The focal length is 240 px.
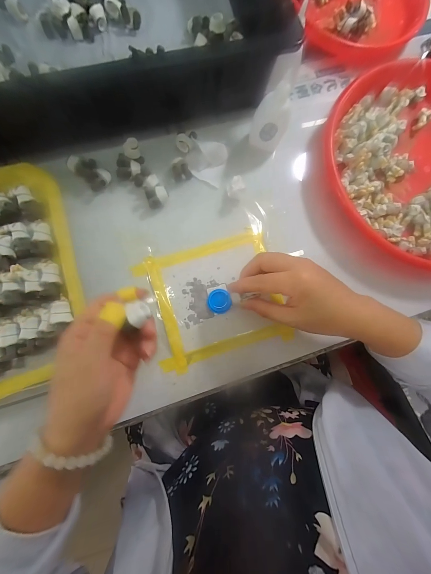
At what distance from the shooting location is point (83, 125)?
0.30m

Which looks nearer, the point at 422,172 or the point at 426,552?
the point at 426,552

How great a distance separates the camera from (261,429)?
0.909 feet

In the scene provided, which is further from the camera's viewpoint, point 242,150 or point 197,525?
point 242,150

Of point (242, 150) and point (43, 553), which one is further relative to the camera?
point (242, 150)

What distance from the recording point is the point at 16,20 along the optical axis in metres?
0.31

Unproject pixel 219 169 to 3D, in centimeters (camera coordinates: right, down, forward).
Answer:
(0.5, -15.7, 31.8)

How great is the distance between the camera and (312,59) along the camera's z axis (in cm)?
36.0

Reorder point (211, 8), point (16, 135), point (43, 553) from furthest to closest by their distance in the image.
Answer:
1. point (211, 8)
2. point (16, 135)
3. point (43, 553)

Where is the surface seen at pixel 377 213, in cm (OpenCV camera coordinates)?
(21.2, -9.6, 31.2)

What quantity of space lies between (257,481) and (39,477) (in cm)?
18.8

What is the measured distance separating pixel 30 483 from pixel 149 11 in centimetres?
56.2

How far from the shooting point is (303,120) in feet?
1.09

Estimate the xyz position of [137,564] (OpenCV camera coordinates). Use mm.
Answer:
(-61, 215, 185)

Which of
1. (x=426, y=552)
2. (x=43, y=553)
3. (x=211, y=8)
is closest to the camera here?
(x=426, y=552)

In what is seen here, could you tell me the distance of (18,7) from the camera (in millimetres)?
302

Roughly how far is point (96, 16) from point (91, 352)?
430 mm

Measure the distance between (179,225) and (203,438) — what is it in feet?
0.89

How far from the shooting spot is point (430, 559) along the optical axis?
0.460 feet

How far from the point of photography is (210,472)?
0.24 metres

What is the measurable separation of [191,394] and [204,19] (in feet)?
1.60

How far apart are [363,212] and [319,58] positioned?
0.846 ft

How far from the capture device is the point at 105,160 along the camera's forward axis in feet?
0.98
